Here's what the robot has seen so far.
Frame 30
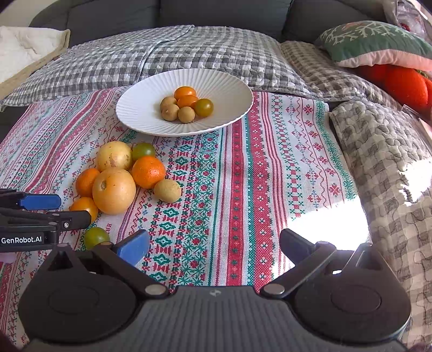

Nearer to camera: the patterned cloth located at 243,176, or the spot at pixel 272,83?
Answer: Going with the patterned cloth located at 243,176.
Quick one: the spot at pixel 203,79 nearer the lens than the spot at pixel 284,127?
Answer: no
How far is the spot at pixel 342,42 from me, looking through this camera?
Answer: Roughly 31.7cm.
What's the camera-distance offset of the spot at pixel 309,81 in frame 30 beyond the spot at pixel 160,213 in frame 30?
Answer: Estimated 16.5cm.
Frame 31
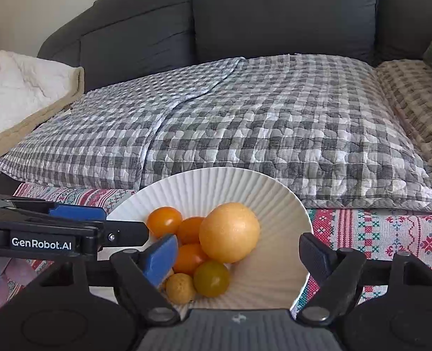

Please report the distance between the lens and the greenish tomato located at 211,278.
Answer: The depth is 18.8cm.
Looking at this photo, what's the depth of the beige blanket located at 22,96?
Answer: I'd say 94.9cm.
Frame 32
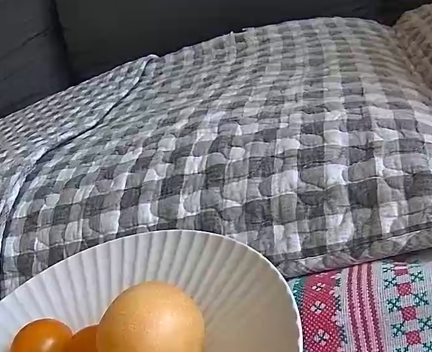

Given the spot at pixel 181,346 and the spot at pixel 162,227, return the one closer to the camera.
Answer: That would be the spot at pixel 181,346.
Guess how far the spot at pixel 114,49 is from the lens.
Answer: The camera is 78.6cm from the spot at pixel 114,49.
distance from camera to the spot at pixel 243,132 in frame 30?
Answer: Depth: 27.9cm.
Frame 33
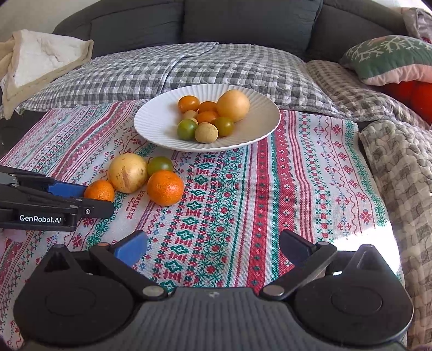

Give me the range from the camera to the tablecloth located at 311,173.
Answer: 23.5cm from the camera.
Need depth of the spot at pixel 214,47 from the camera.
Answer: It's about 66.3cm away.
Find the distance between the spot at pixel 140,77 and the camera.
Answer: It's 40.2cm away.
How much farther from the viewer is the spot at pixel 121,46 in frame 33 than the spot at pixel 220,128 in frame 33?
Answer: It's 52.2cm farther away.
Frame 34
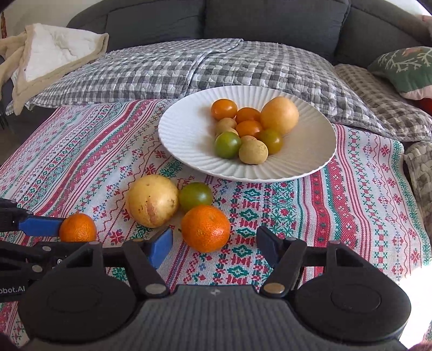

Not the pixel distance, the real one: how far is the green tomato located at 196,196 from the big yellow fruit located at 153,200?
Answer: I'd say 3.6cm.
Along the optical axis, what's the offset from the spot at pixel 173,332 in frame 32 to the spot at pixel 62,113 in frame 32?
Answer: About 44.5cm further away.
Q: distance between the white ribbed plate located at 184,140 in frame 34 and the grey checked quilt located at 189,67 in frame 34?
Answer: 21.2cm
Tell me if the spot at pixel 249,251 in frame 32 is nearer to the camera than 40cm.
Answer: yes
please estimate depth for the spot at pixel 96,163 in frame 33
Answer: About 25.1cm from the camera.
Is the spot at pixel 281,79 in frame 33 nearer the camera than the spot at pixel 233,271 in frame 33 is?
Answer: no
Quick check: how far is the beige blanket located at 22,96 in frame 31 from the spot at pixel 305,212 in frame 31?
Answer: Roughly 131.2cm in a straight line.
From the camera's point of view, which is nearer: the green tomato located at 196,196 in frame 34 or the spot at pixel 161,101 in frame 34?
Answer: I'd say the green tomato located at 196,196 in frame 34.
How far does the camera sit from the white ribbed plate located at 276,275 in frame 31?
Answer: Somewhere near 17.7cm.
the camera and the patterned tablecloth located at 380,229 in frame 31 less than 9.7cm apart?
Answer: no
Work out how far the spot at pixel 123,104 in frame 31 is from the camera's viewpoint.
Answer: It's about 53.2cm away.
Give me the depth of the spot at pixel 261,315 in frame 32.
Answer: Around 19.8cm.
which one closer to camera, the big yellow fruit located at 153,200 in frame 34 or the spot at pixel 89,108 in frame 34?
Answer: The big yellow fruit located at 153,200 in frame 34 is closest.
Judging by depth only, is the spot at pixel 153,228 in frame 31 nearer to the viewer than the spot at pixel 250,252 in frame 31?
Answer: no
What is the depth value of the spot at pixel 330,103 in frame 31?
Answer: 32.5cm.
